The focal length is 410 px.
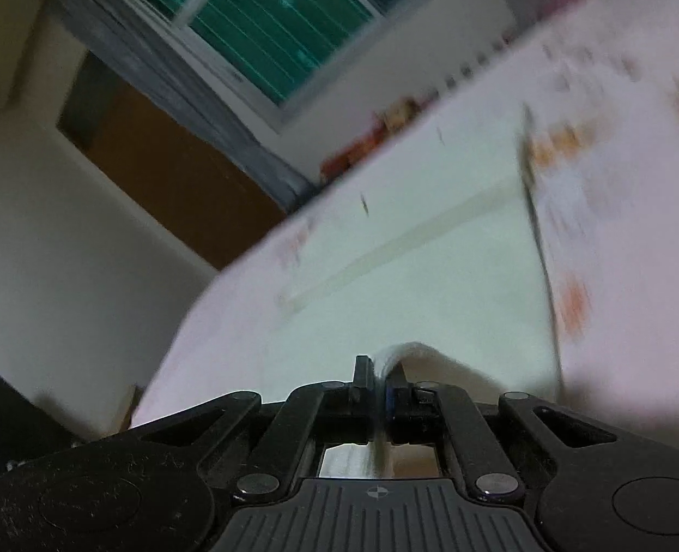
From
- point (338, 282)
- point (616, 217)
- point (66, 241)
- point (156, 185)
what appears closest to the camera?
point (616, 217)

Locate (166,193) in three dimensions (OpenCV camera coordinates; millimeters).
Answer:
(-1188, -551, 2550)

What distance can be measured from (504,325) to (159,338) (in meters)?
2.598

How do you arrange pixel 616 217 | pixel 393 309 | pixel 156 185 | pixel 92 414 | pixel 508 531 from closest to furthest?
1. pixel 508 531
2. pixel 616 217
3. pixel 393 309
4. pixel 92 414
5. pixel 156 185

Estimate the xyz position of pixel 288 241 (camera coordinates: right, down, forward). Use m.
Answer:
(-0.104, -0.069, 0.807)

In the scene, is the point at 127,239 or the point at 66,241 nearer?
the point at 66,241

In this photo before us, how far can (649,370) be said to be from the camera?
0.496 feet

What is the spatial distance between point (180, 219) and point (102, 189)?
673 mm

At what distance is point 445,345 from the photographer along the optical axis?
0.283 m

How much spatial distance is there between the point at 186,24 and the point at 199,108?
540mm

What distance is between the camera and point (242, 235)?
2.659 m

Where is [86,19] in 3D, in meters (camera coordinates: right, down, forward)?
(-1.519, -1.452, 1.658)

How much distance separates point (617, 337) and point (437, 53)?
1970 millimetres

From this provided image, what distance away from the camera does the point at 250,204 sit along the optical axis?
2488mm

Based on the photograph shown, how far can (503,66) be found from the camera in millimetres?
554

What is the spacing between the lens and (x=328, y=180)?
58.11 inches

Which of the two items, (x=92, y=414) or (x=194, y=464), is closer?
(x=194, y=464)

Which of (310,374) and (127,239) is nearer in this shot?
(310,374)

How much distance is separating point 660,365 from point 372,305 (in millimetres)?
279

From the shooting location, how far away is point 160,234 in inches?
108.21

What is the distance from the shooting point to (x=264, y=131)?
219.8 centimetres

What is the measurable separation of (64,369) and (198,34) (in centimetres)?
205.7

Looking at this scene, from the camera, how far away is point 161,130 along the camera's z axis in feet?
7.385
